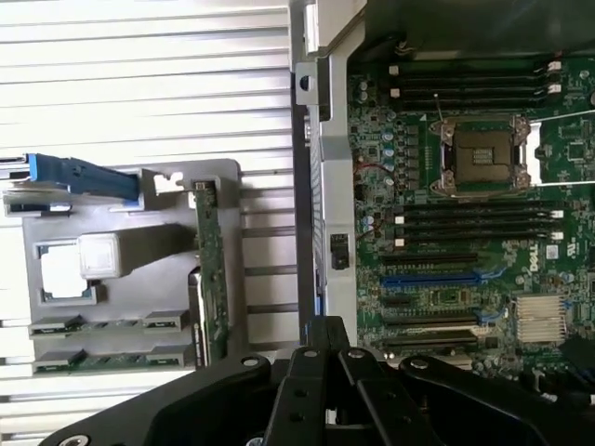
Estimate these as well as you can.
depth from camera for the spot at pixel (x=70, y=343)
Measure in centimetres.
It's roughly 37.0 centimetres from the lens.

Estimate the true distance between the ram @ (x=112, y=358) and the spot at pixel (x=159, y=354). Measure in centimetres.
The distance is about 5.6 centimetres.

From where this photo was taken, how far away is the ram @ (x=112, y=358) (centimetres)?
The ram @ (x=112, y=358) sits about 36.6 centimetres away.

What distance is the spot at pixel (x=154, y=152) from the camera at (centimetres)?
Depth: 37.4 centimetres.

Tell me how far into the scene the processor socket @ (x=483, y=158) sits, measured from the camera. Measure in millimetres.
It's about 349 millimetres away.

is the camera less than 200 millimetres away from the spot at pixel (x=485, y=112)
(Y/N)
N

